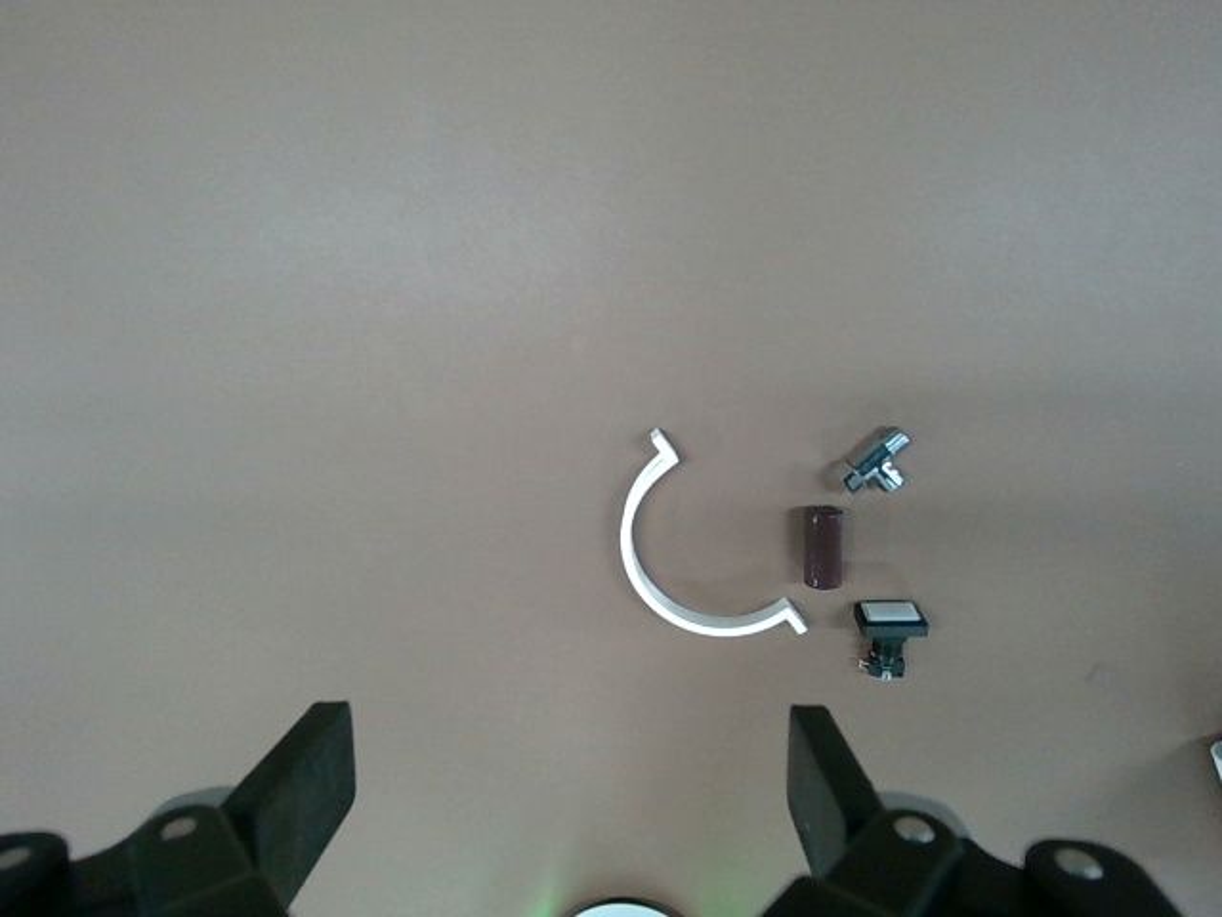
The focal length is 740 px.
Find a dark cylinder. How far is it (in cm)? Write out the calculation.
Pixel: (821, 520)
Edges: (823, 507), (823, 589)
Apparent size = 589 - 507 = 82 px
Physical size ≈ 6.5 cm
Distance from the camera = focal length · physical size / apparent size = 740 · 6.5 / 82 = 58.7 cm
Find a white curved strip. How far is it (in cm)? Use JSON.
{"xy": [736, 625], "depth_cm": 59.7}
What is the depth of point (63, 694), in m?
0.681
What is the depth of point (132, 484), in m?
0.630
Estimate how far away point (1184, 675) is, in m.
0.598
